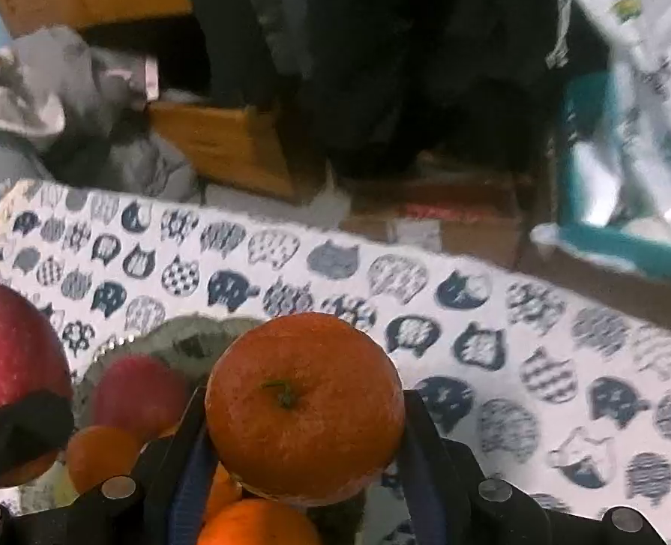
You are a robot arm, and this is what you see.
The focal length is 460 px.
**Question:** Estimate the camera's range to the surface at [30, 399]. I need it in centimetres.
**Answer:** 11.1 centimetres.

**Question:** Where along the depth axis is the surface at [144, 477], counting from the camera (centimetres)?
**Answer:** 7.8 centimetres.

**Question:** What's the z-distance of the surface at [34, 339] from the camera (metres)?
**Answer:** 0.122 metres.

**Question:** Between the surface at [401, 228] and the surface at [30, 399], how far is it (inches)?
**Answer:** 22.9 inches.

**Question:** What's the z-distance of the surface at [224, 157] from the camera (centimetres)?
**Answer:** 87.0 centimetres.

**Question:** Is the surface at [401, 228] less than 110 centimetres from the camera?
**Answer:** Yes.

